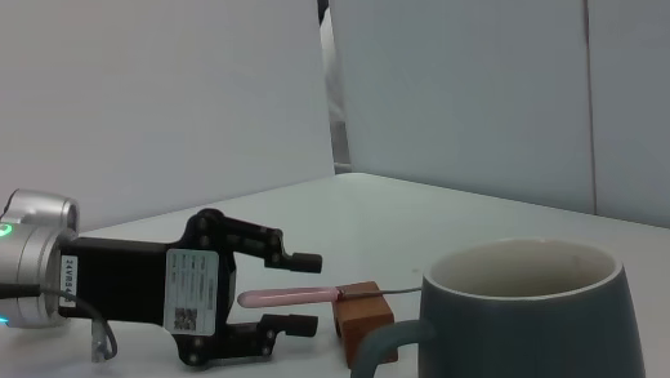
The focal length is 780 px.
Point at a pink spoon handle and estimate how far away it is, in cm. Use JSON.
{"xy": [281, 296], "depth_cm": 47.2}
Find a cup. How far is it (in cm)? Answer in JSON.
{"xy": [525, 332], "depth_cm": 28.1}
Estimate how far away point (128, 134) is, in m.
0.872
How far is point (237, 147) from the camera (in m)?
0.944
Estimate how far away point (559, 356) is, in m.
0.282
